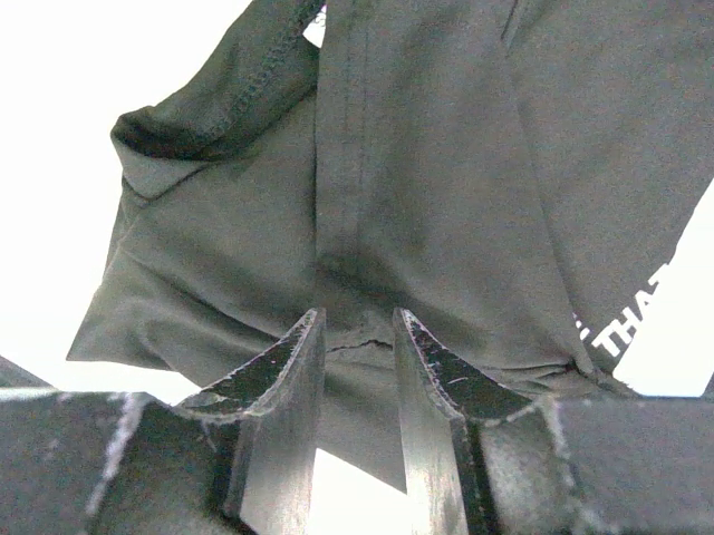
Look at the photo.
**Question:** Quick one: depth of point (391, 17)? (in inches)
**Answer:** 5.3 inches, roughly.

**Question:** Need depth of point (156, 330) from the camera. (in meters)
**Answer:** The depth is 0.166 meters.

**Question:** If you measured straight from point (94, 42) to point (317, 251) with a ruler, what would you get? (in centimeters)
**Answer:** 11.4 centimeters

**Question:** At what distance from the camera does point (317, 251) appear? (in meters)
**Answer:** That's 0.164 meters.

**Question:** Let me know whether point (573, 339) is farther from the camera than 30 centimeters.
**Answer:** nope

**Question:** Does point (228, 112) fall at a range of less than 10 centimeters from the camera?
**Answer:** nope

